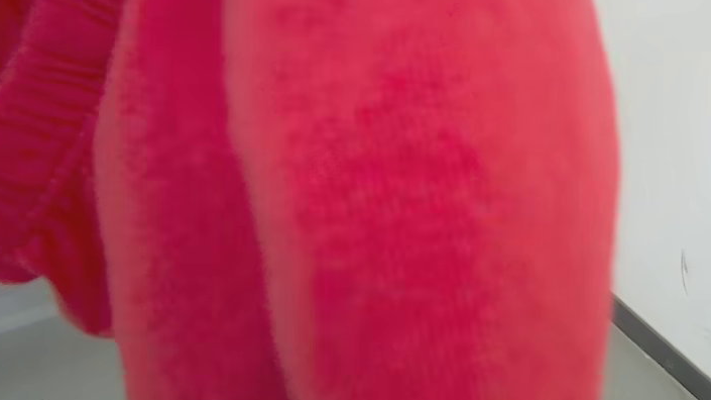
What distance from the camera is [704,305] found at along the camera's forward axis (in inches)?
24.68

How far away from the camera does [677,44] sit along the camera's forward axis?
2.065ft

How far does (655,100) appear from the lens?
0.668 meters

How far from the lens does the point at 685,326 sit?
65.9 cm

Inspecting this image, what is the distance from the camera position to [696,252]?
0.630 m

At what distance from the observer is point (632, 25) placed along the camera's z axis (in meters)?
0.692

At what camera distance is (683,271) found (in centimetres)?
65.3
